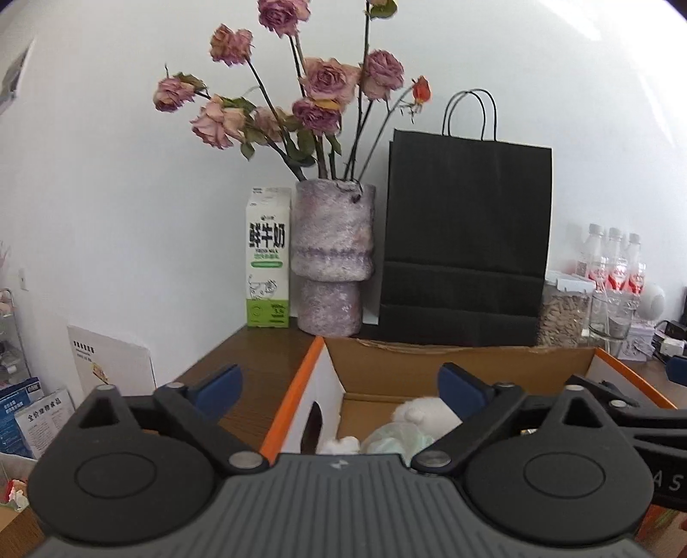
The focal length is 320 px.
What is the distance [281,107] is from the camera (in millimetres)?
550

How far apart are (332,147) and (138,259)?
1.876 feet

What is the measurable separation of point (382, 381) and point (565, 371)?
22.0cm

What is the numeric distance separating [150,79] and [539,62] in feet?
2.944

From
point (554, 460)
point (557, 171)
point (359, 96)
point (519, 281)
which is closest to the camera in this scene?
point (554, 460)

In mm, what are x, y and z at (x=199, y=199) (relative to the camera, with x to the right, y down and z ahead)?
(-300, -187, 620)

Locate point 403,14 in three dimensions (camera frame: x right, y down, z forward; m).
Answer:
(0.126, -0.551, 0.463)

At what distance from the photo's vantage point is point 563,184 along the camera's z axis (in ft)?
1.603

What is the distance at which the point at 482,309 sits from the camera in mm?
457

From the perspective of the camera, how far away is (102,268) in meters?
0.712

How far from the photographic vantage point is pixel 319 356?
294 mm

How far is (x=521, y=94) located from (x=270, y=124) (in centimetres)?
47.7

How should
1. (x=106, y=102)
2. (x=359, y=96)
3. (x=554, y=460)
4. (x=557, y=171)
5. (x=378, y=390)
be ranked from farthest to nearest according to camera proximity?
(x=106, y=102) → (x=557, y=171) → (x=359, y=96) → (x=378, y=390) → (x=554, y=460)

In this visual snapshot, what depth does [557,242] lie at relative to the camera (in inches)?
20.28

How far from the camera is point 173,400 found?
8.2 centimetres

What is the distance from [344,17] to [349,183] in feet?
1.321

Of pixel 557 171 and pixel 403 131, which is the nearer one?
pixel 403 131

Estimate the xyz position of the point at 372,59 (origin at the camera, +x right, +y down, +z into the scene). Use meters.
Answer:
(0.041, -0.299, 0.343)

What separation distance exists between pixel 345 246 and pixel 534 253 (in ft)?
0.952

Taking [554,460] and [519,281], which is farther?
[519,281]

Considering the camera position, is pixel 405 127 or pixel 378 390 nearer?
pixel 378 390

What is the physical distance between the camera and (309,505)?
46mm

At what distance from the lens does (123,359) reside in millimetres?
759
